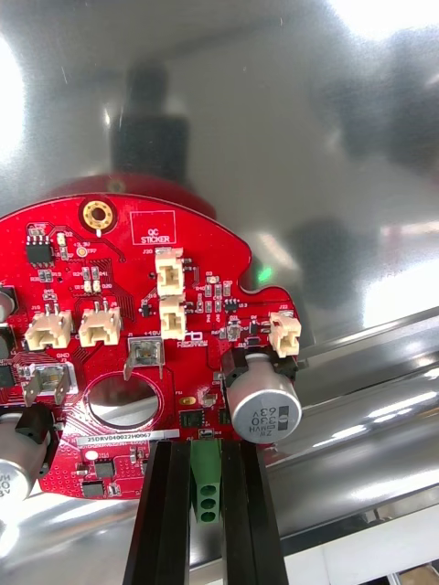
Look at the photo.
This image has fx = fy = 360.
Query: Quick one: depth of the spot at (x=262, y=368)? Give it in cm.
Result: 9.6cm from the camera.
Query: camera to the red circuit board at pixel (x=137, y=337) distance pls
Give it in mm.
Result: About 99mm from the camera.
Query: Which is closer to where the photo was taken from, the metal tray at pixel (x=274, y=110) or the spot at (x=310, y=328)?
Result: The metal tray at pixel (x=274, y=110) is closest.
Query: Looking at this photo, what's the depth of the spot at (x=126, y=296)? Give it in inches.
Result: Its depth is about 3.7in.
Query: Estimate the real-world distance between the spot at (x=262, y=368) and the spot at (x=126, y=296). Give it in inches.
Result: 1.6in
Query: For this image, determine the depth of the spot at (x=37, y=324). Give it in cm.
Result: It's 9.2cm away.
